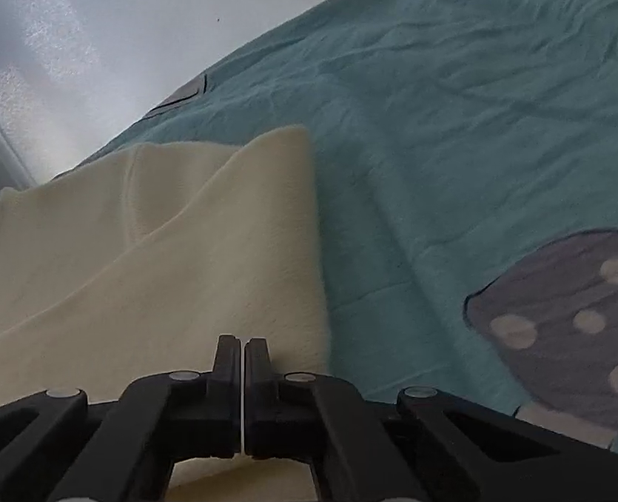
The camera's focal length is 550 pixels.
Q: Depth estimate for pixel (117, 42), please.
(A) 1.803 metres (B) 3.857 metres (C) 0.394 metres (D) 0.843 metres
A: (C) 0.394 metres
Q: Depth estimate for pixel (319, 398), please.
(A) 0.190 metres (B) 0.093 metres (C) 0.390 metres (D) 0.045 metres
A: (B) 0.093 metres
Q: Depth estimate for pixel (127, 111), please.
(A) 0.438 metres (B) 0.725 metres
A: (A) 0.438 metres
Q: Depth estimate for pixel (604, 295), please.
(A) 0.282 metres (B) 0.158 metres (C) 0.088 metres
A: (B) 0.158 metres
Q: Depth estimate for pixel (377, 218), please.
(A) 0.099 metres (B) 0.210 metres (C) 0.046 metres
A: (B) 0.210 metres
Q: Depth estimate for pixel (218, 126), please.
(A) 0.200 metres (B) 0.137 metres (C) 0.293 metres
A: (C) 0.293 metres
